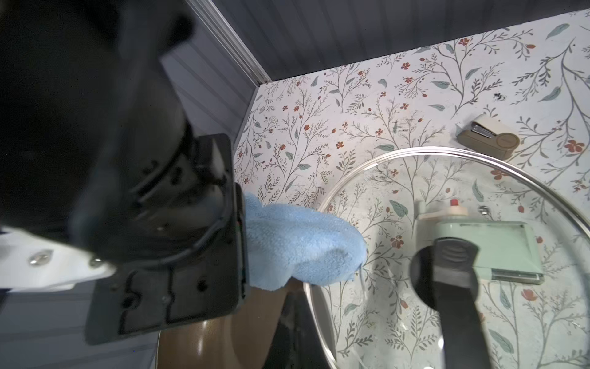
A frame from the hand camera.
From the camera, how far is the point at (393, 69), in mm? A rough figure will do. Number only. 430
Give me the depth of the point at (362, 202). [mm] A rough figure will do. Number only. 368
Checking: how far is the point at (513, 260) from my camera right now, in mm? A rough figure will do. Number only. 210
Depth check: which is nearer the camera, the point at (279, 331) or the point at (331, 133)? point at (279, 331)
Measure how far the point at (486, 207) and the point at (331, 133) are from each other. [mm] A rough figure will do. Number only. 283
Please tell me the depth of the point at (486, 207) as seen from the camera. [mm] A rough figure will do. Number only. 279
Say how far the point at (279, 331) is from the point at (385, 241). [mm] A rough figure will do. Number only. 299
